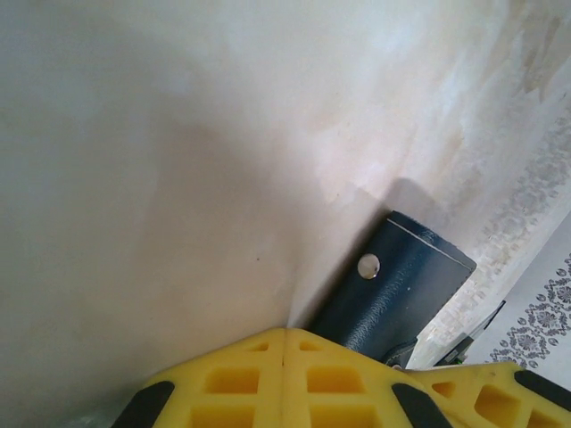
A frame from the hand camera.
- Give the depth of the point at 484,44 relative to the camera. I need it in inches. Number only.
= 3.3
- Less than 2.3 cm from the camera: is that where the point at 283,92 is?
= Nope.
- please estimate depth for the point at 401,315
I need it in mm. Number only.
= 98
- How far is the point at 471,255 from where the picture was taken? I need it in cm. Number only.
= 20.8
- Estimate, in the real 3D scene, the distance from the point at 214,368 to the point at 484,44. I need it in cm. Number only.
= 9.6
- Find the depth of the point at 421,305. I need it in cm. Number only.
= 10.6
